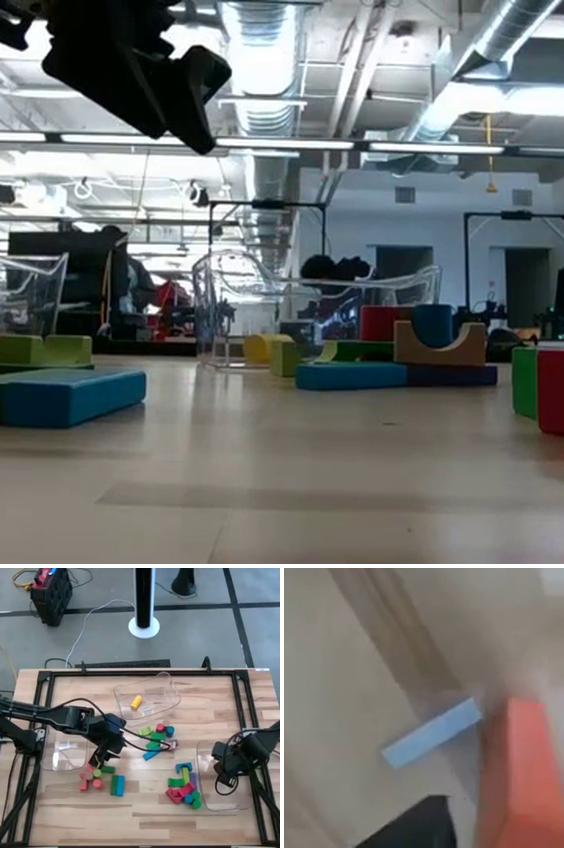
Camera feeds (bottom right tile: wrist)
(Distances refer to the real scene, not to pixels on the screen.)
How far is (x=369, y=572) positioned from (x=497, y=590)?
45 millimetres

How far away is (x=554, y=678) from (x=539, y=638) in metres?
0.016

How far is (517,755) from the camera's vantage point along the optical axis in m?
0.149

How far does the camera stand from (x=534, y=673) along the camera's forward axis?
0.196 metres

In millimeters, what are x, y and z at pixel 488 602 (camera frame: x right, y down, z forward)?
(23, -37, 191)

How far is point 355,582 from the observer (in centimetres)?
19.6

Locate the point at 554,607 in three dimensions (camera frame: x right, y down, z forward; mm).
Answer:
(46, -35, 189)

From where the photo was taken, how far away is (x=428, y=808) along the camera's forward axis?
9.8 centimetres

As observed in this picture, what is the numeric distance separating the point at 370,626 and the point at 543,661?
6.3 centimetres

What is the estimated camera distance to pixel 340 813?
8.73 inches

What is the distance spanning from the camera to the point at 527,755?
15.1 cm

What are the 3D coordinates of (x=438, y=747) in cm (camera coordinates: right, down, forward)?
(0.6, 1.5, 20.9)

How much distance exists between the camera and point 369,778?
0.708 ft

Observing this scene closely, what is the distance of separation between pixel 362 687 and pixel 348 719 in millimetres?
14

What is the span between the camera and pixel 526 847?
11.9cm

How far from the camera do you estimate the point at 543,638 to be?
0.192 m

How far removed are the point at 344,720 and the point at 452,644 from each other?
5.0 cm
